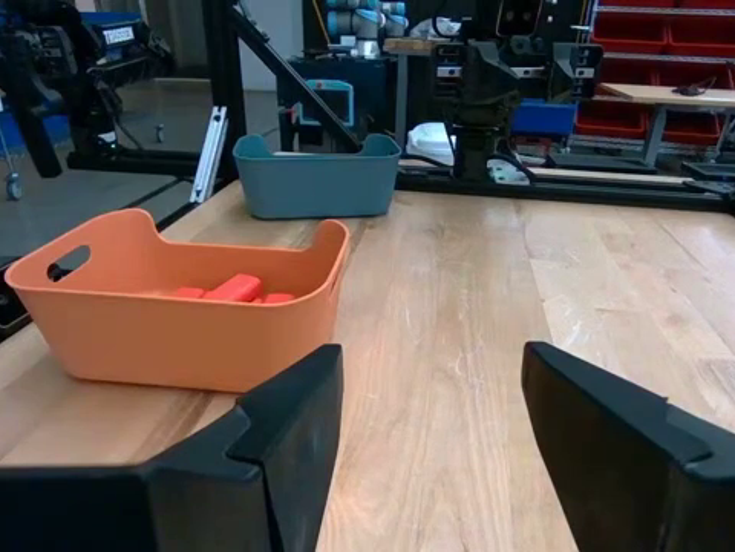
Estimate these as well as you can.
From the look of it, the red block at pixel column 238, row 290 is 38.8 centimetres from the camera.
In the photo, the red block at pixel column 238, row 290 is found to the left of the gripper.
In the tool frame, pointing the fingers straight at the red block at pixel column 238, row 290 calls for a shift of 13.0 centimetres left and 8.9 centimetres down.
